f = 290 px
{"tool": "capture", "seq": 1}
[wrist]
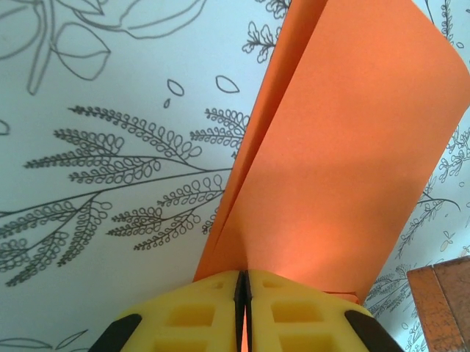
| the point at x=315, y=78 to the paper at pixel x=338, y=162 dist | 3.2 cm. |
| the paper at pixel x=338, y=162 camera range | 10.2 cm. |
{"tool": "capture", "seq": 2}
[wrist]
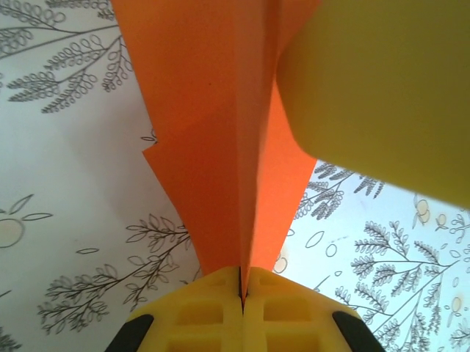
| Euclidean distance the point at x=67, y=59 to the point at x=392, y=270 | 16.9 cm. |
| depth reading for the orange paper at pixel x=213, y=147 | 10.4 cm. |
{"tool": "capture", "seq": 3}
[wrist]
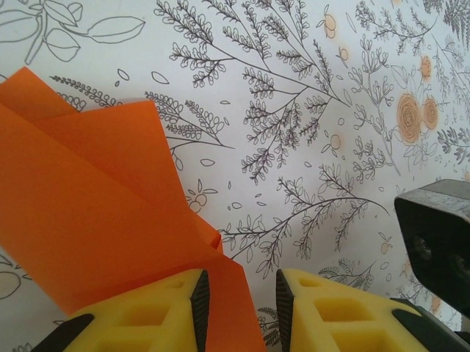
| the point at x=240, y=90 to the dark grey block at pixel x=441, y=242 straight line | 9.7 cm. |
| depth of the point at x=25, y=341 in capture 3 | 8.3 cm. |
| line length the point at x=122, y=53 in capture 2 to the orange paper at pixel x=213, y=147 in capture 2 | 4.2 cm. |
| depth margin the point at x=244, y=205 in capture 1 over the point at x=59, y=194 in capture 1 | 2.7 cm. |
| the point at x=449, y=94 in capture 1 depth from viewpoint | 12.6 cm. |
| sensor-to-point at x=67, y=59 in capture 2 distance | 8.5 cm. |
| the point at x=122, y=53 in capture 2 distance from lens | 9.1 cm. |
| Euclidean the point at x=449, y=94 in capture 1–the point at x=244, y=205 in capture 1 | 11.0 cm. |
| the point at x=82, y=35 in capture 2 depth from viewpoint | 8.6 cm. |
